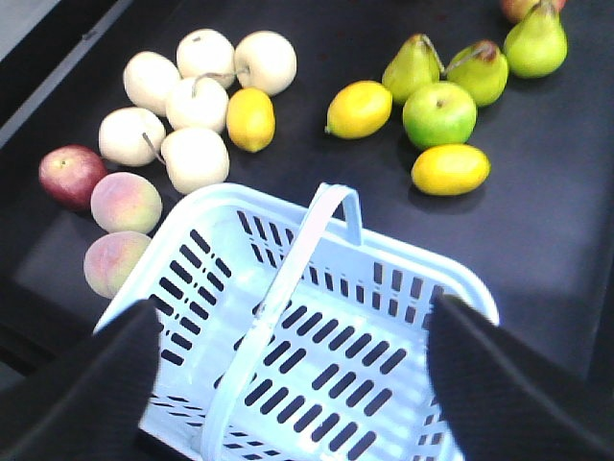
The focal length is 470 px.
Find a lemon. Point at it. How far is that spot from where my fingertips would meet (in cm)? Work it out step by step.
Where the fingertips would meet: at (294, 329), depth: about 12.0 cm
Lemon: at (361, 108), depth: about 56.4 cm
Ahead = object depth - fingertip depth = 56.4 - 12.0 = 44.4 cm
Right of the fingertips: about 8.0 cm
Down from the fingertips: about -15.2 cm
Total distance = sqrt(ahead^2 + right^2 + down^2) = sqrt(44.4^2 + 8.0^2 + (-15.2)^2) = 47.6 cm
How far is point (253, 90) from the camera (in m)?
0.609
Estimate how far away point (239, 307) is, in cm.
51.8
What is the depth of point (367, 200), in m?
0.560
